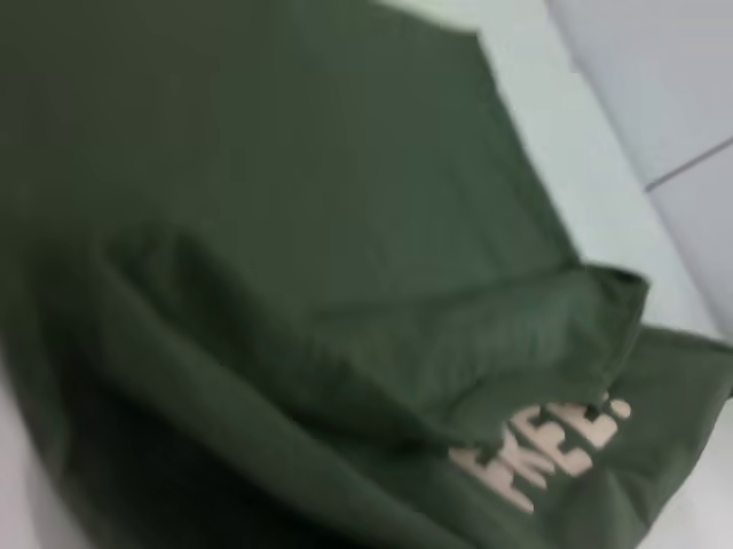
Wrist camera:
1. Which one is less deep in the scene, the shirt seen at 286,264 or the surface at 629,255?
The shirt seen at 286,264
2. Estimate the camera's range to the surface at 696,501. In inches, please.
21.9 inches
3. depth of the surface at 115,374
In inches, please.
9.8 inches
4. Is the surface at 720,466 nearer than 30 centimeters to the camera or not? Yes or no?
No
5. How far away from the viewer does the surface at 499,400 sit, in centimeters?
41.2 centimeters
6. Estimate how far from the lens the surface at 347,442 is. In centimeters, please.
32.0 centimeters
